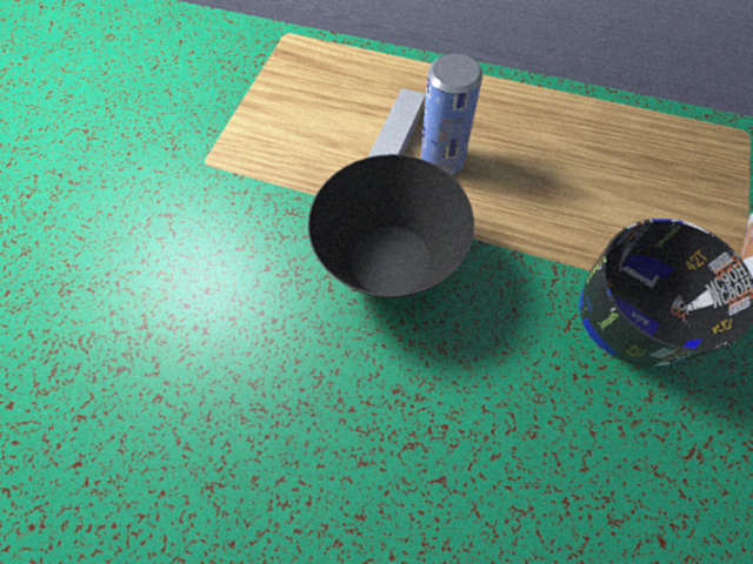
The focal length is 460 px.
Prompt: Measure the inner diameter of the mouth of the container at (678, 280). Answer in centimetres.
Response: 12.3

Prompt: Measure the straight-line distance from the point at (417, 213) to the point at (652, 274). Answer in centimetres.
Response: 25.8

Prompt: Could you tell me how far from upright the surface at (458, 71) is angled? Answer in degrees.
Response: 90

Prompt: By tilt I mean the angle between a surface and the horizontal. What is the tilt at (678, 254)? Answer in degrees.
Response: 84

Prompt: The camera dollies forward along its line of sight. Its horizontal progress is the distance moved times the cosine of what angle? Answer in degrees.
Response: 65

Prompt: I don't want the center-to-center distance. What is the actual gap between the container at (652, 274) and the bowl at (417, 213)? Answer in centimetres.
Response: 11.6

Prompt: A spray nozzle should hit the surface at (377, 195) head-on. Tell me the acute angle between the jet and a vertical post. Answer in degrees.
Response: 66

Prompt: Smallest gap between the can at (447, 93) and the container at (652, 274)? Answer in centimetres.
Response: 18.3

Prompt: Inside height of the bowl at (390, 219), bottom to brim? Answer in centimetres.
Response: 8.2

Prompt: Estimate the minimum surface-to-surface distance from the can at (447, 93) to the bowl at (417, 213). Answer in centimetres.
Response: 4.7

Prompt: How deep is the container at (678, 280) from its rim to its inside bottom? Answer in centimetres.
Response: 7.8

